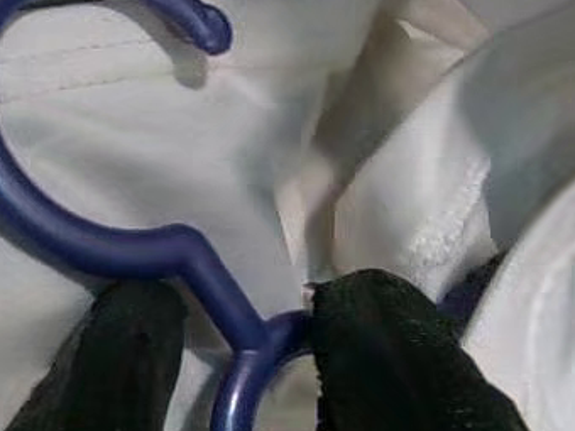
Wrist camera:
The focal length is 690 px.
The camera is separated from point [342, 156] by 0.144 metres.
Along the camera's viewing axis, point [58, 73] is 0.097 metres out.
Out of point [73, 362] and point [198, 29], closest to the camera is point [73, 362].
Straight-line distance, point [14, 264] to point [342, 156]: 0.078 metres.
Along the camera's viewing axis, point [14, 264] is 0.085 metres out.
